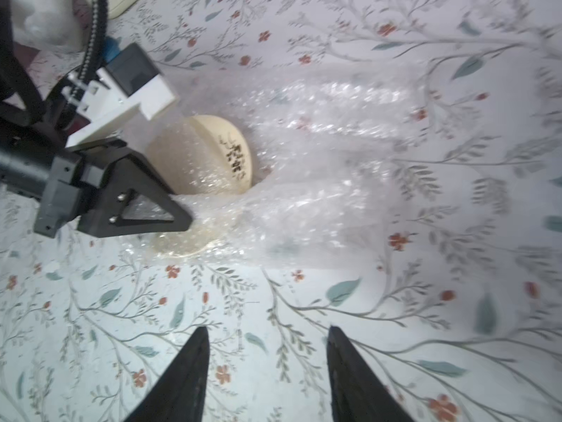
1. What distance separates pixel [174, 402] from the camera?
6.2 cm.
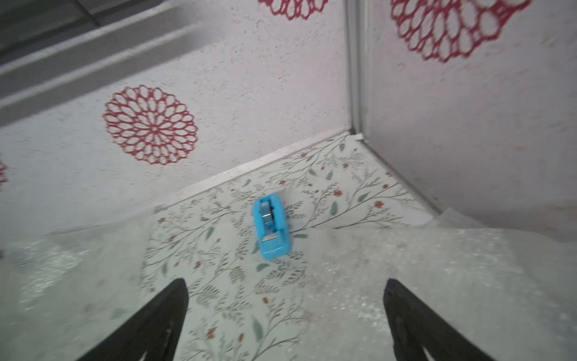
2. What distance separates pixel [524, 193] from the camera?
24.2 cm.
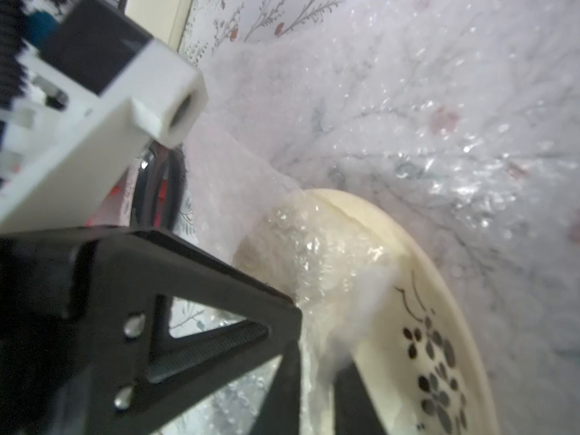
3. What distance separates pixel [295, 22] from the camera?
18.6 cm.
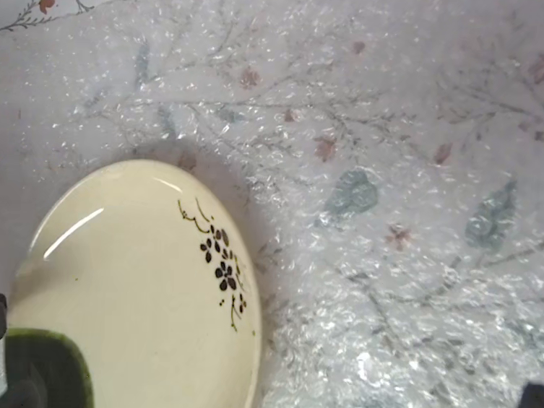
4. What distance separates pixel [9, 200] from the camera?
32.0 cm.
